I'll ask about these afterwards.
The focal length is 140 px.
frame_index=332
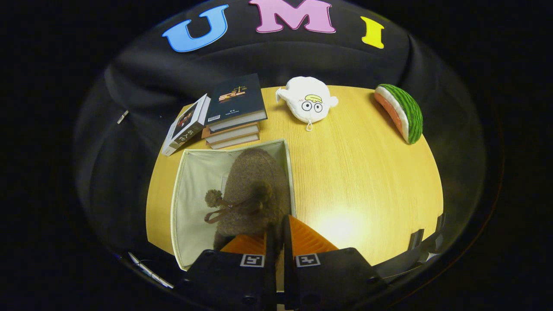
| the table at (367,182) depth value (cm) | 32.9 |
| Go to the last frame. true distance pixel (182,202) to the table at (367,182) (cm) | 43.0 |
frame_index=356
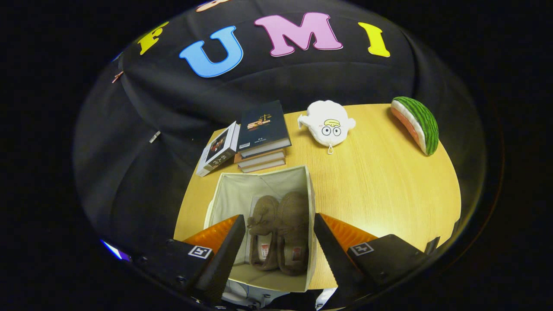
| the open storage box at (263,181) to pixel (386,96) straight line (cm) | 90.0 |
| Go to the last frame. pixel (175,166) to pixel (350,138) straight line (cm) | 109.1 |
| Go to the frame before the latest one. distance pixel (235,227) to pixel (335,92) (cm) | 65.4 |
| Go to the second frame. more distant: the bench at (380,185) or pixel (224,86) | pixel (224,86) |
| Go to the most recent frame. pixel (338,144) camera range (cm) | 46.9 |
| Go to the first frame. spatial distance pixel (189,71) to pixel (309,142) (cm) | 68.5 |
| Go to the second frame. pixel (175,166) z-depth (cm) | 82.7 |
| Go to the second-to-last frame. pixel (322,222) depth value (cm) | 29.8 |
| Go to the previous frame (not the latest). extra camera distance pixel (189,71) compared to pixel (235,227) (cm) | 32.6 |
